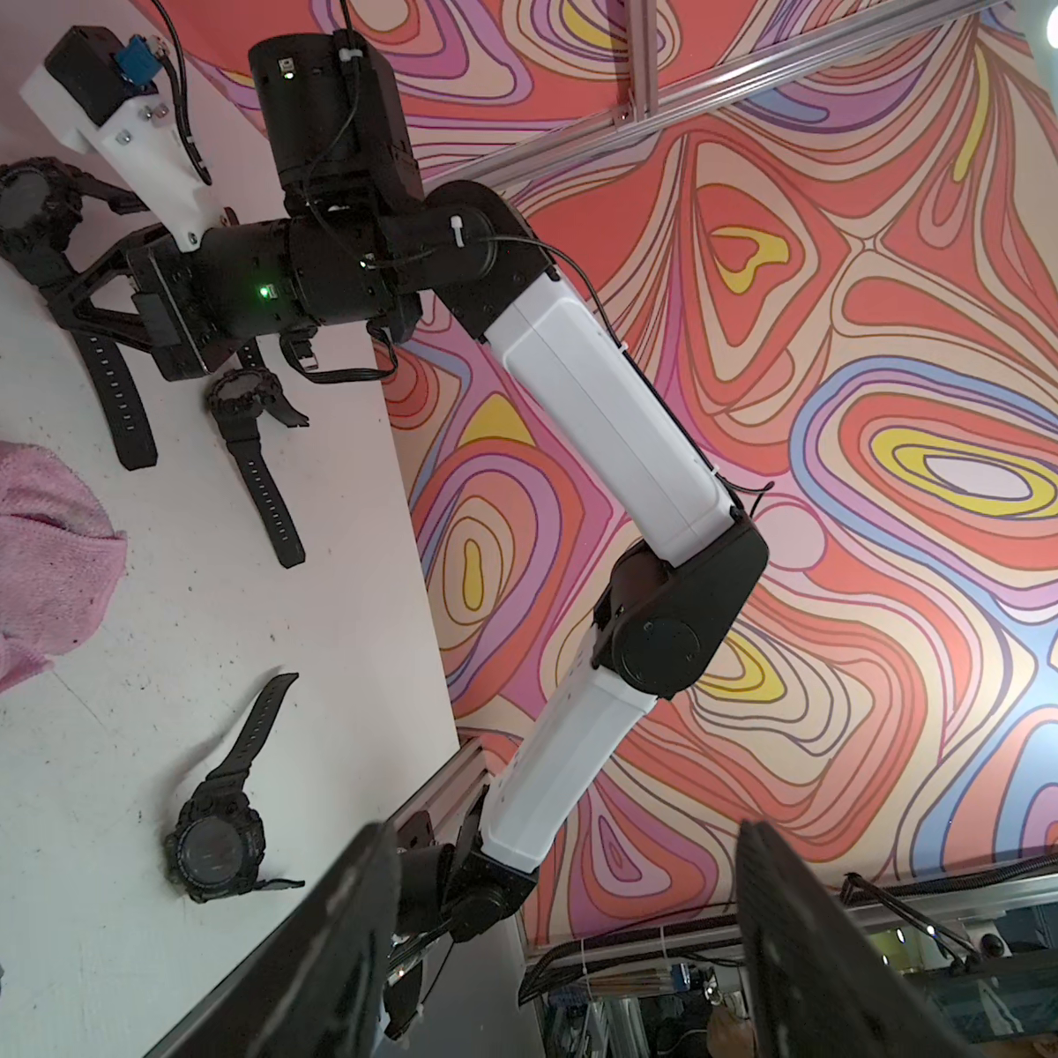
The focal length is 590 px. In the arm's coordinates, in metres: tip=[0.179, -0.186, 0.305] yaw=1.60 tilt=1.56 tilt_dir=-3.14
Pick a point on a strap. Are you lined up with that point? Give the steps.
Strap: at (109, 372)
Where the gripper would land, going straight down: left of the image
Offset right in the image ≈ -0.075 m, after correcting for the viewing angle (in raw pixels, the point is right of the landing spot)
Offset up in the image ≈ 0.306 m
Image right, in the arm's axes = (cos(yaw), sin(yaw)) = (cos(1.60), sin(1.60)) = (-0.029, 1.000)
Image up, in the arm's axes = (-sin(yaw), cos(yaw)) = (-1.000, -0.029)
Move = offset right * image right + offset up * image up = -0.075 * (-0.029, 1.000) + 0.306 * (-1.000, -0.029) = (-0.304, -0.084) m
New position = tip + move = (0.179, -0.186) + (-0.304, -0.084) = (-0.125, -0.270) m
Distance to move = sqrt((-0.304)^2 + (-0.084)^2) = 0.315 m
Lined up (within 0.02 m)? 0.315 >= 0.02, so no
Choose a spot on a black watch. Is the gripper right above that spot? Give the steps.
Black watch: at (215, 846)
Where the gripper would land, going straight down: left of the image
Offset right in the image ≈ 0.158 m
Offset up in the image ≈ 0.156 m
Image right, in the arm's axes = (cos(yaw), sin(yaw)) = (cos(1.60), sin(1.60)) = (-0.029, 1.000)
Image up, in the arm's axes = (-sin(yaw), cos(yaw)) = (-1.000, -0.029)
Move = offset right * image right + offset up * image up = 0.158 * (-0.029, 1.000) + 0.156 * (-1.000, -0.029) = (-0.161, 0.153) m
New position = tip + move = (0.179, -0.186) + (-0.161, 0.153) = (0.018, -0.033) m
Distance to move = sqrt((-0.161)^2 + 0.153^2) = 0.222 m
Lined up (within 0.02 m)? 0.222 >= 0.02, so no
